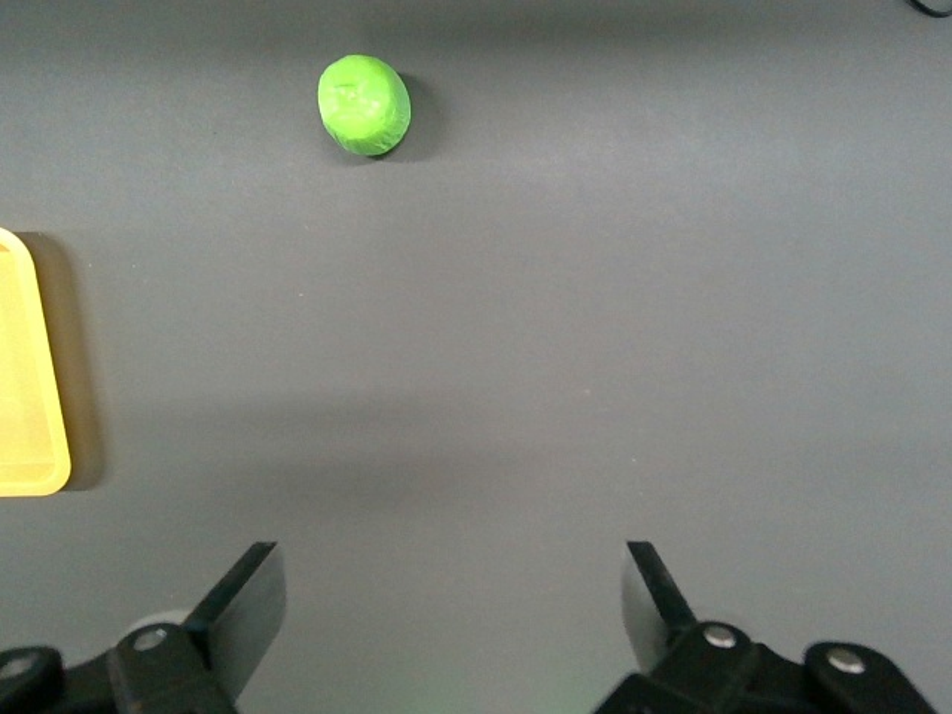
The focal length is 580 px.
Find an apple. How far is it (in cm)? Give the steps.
Location: (365, 106)
Endpoints: (364, 55), (364, 155)
Apparent size = 155 - 55 = 100 px
Real size: about 7.6 cm
Distance = focal length * real size / apparent size = 580 * 7.6 / 100 = 44.1 cm
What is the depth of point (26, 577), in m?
0.621
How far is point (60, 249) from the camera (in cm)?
54.5
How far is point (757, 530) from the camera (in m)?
0.588
